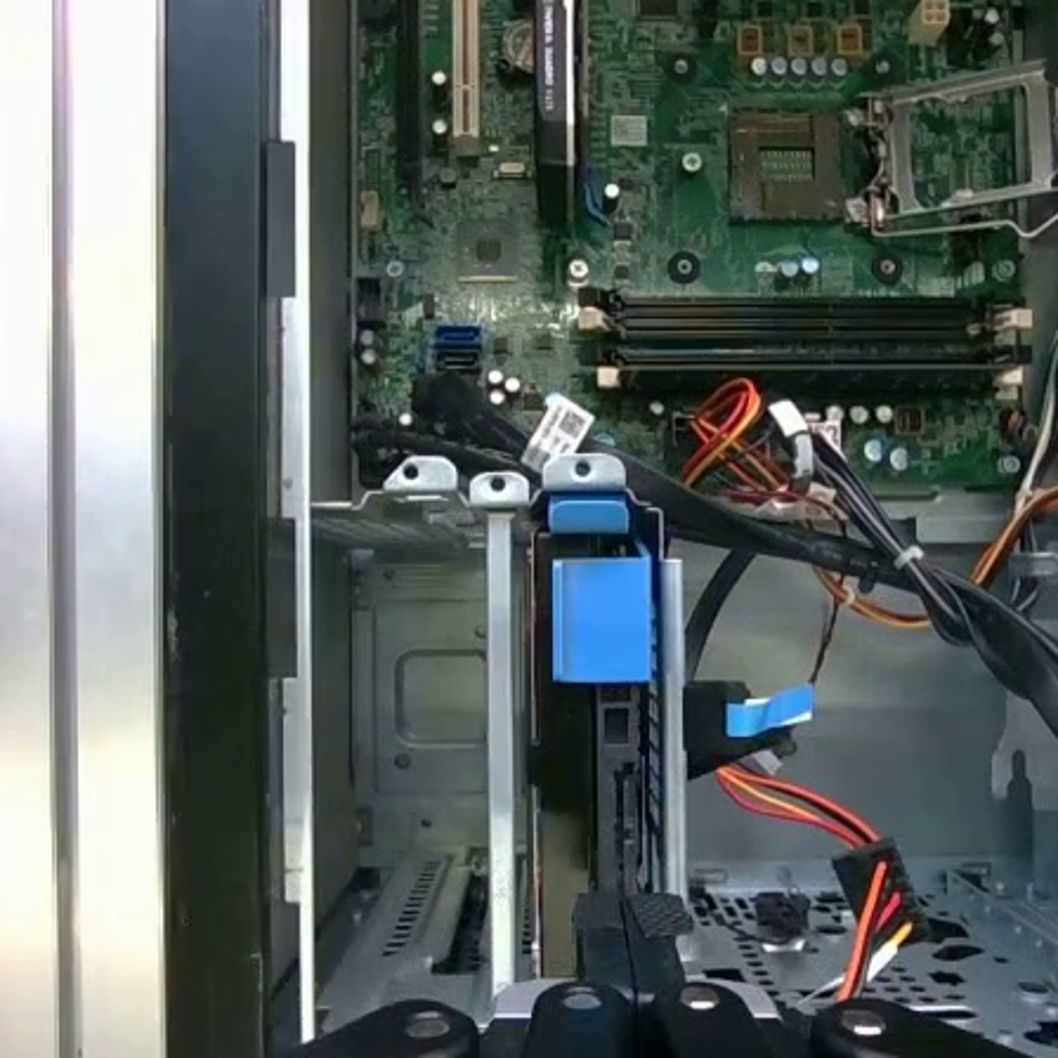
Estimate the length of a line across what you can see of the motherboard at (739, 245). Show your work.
True size ≈ 24.2 cm
Edges: (355, 245), (1019, 245)
Apparent size = 1019 − 355 = 664 px
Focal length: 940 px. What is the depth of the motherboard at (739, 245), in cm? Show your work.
Distance = focal length × true size ÷ apparent size = 940 × 24.2 ÷ 664 = 34.3 cm
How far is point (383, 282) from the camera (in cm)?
33.0
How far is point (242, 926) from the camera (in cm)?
17.7
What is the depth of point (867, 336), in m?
0.332
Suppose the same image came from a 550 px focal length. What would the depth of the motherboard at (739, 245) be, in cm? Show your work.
Distance = focal length × true size ÷ apparent size = 550 × 24.2 ÷ 664 = 20.0 cm
